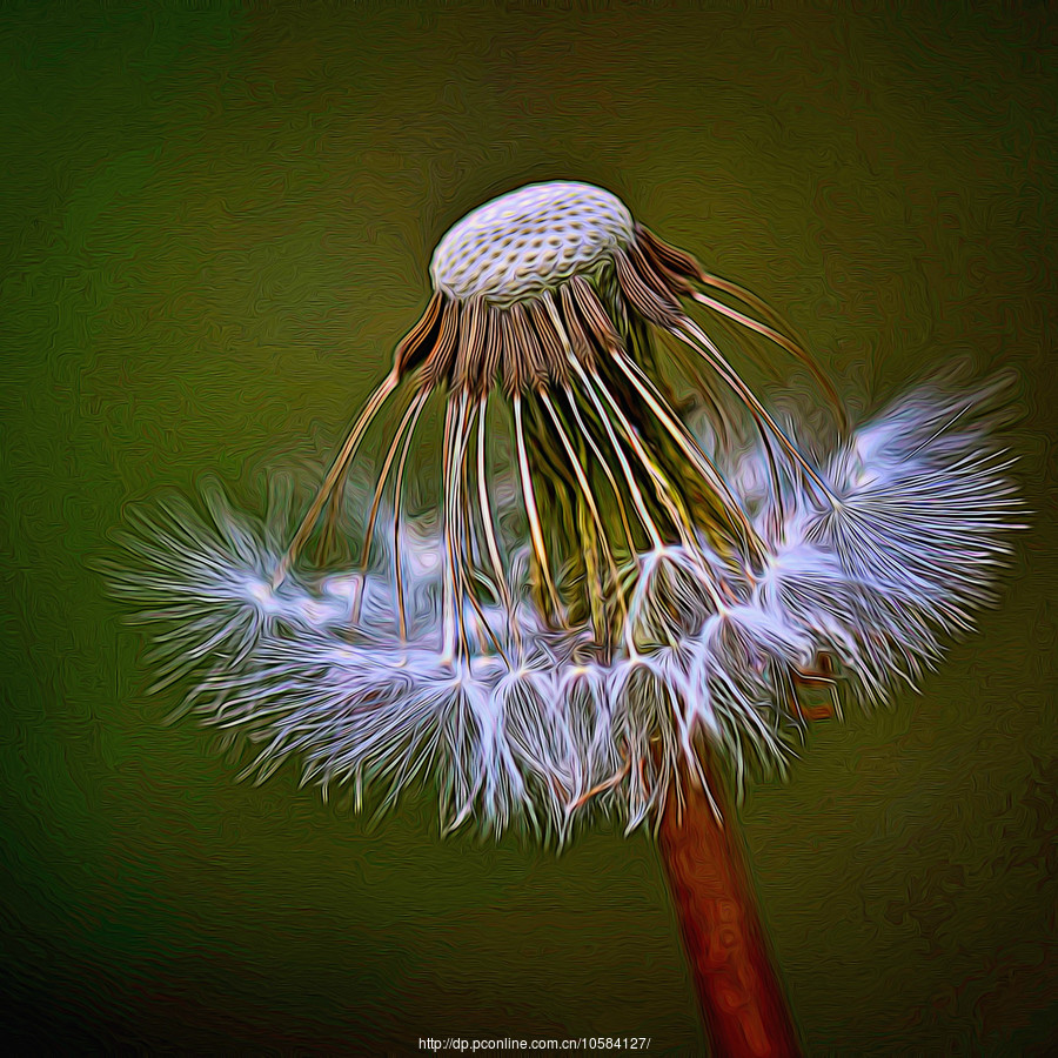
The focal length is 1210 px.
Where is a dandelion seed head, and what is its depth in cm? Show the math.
Pixel: (573, 549)
Edge pixels: (156, 641), (1003, 464)
Size in the image = √((1003 - 156)² + (641 - 464)²) = 865 px
Physical size ≈ 3.7 cm
Depth = focal length × physical size / size in the image = 1210 × 3.7 / 865 = 5.2 cm
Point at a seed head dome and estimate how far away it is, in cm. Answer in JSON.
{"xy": [529, 242], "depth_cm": 4.8}
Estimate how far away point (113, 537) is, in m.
0.061
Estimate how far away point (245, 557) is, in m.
0.057
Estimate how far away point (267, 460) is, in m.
0.060
